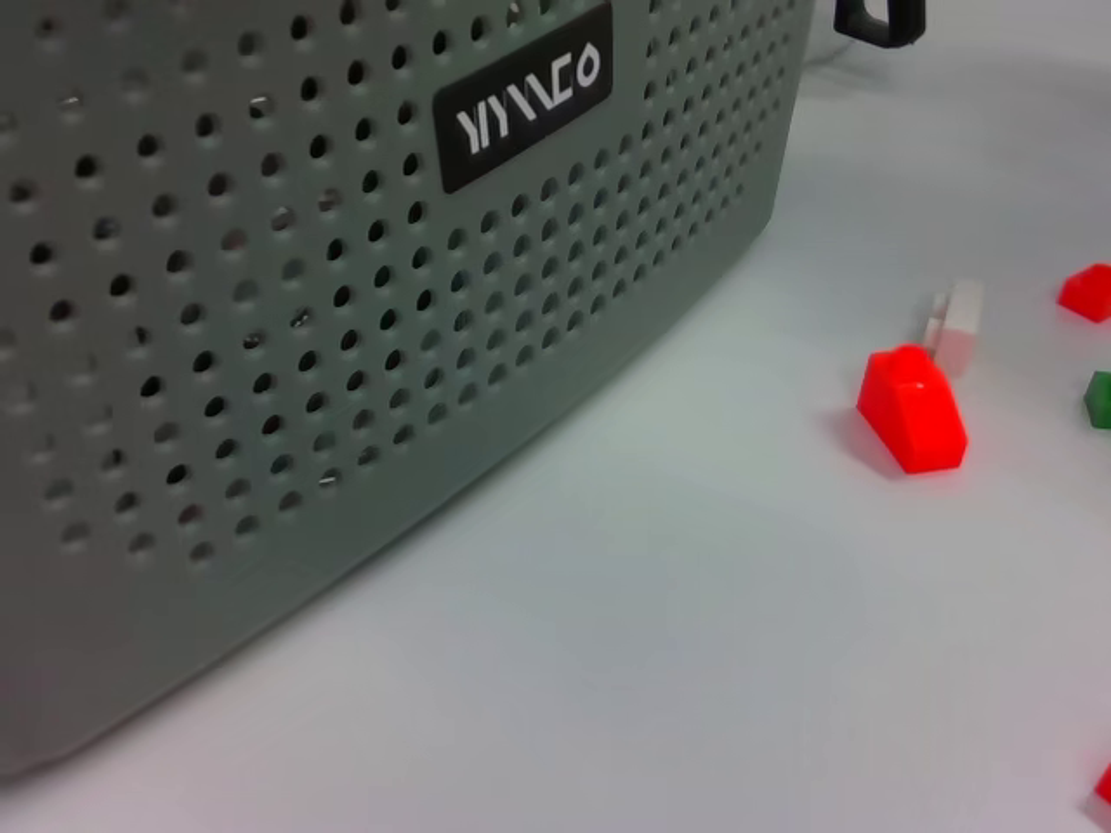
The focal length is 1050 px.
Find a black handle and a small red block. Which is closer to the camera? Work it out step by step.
Black handle: at (893, 33), depth ≈ 48.0 cm
Small red block: at (1085, 294), depth ≈ 35.0 cm
Compare the depths: 35.0 < 48.0
Answer: small red block
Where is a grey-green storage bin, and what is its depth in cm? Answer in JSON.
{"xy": [295, 304], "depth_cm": 20.0}
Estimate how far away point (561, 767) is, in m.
0.220
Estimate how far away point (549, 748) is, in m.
0.223
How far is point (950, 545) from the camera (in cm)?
27.0
